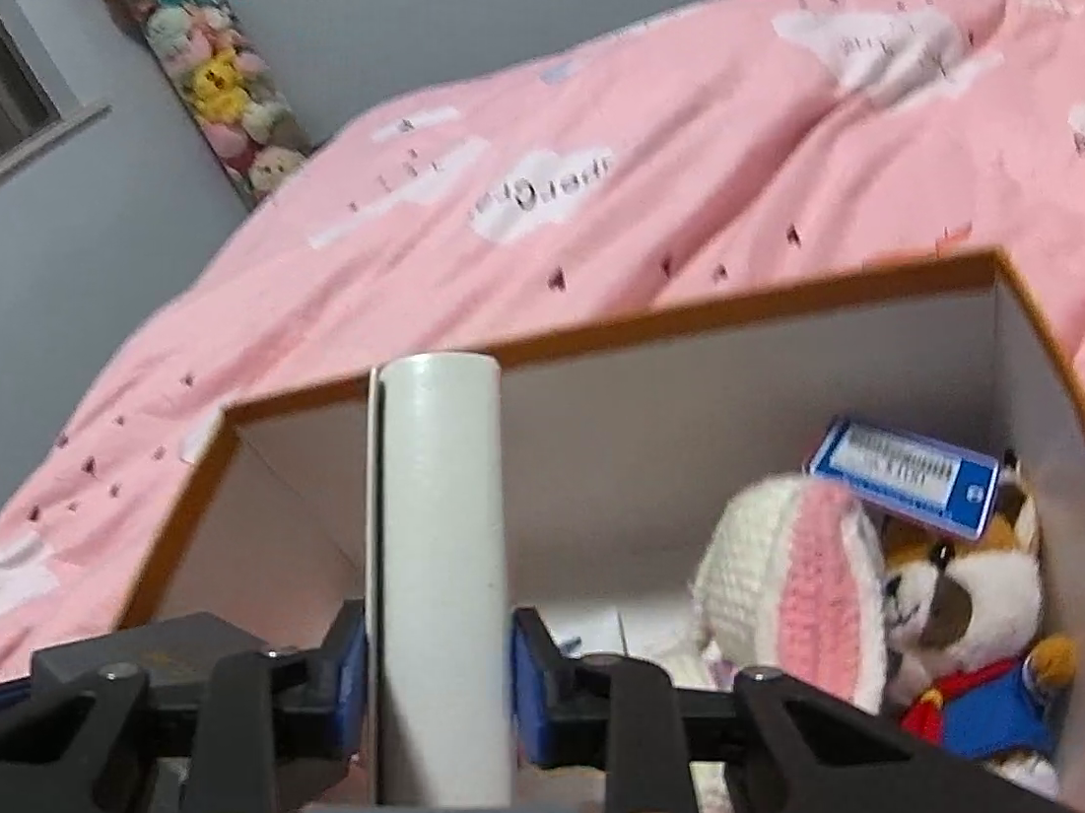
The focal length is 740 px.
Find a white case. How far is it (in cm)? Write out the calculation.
Position in the image: (440, 533)
Edge pixels: (365, 583), (507, 579)
Span in the image = sqrt((507 - 365)**2 + (583 - 579)**2) = 142 px
Real span ~ 2.7 cm
Distance = focal length * real span / span in the image = 740 * 2.7 / 142 = 14.1 cm
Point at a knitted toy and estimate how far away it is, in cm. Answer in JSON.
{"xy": [788, 573], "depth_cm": 16.2}
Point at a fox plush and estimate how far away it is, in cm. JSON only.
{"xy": [977, 622], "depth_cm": 15.7}
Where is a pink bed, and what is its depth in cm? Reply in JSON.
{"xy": [553, 198], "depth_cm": 52.1}
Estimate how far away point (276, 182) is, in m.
2.05
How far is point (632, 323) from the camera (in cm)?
22.3
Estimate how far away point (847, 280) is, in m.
0.19
